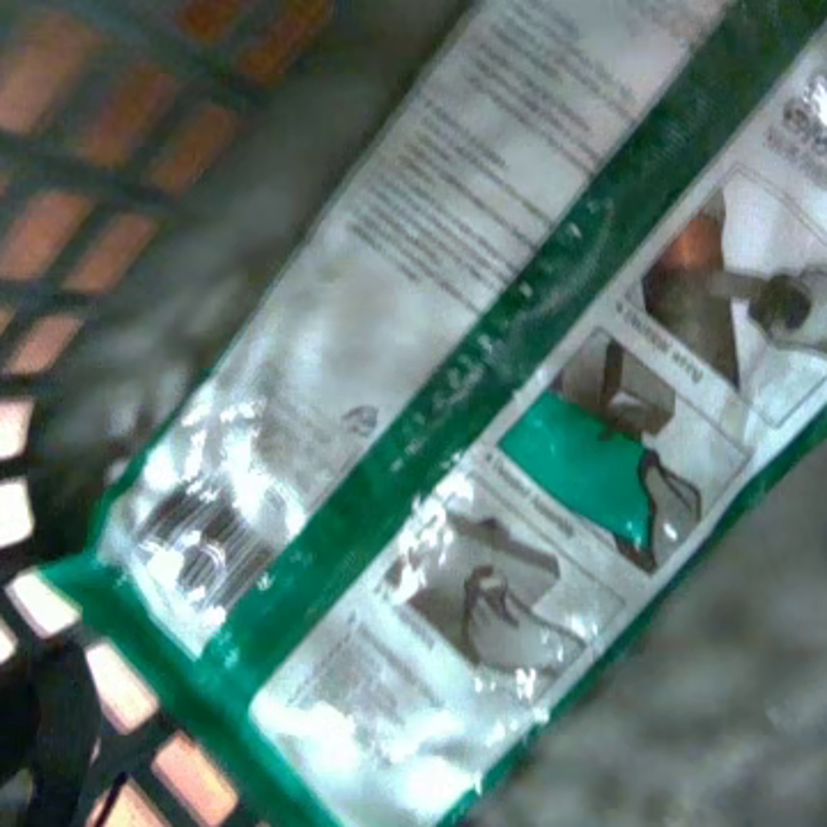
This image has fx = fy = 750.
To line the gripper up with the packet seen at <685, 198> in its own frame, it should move 5.0 cm right and 4.2 cm up.
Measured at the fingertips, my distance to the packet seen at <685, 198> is 12.4 cm.
